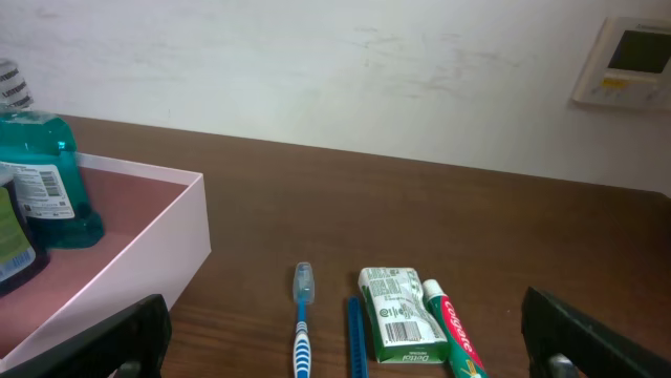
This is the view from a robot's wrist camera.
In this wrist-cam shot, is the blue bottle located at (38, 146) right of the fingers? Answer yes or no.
No
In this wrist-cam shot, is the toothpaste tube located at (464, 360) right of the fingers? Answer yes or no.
Yes
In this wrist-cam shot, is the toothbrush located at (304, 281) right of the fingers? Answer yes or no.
No
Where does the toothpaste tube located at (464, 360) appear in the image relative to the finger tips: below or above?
Below
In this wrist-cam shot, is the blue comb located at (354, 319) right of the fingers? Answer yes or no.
Yes
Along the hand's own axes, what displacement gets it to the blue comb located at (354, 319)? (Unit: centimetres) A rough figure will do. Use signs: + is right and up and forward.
[2, -15, 14]
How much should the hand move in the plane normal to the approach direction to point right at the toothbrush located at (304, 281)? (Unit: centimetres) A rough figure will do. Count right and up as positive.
[-3, -13]
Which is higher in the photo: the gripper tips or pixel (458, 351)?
The gripper tips
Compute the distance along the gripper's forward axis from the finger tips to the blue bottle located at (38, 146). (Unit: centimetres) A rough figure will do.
19
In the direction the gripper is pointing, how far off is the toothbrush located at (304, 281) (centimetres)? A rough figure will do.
17
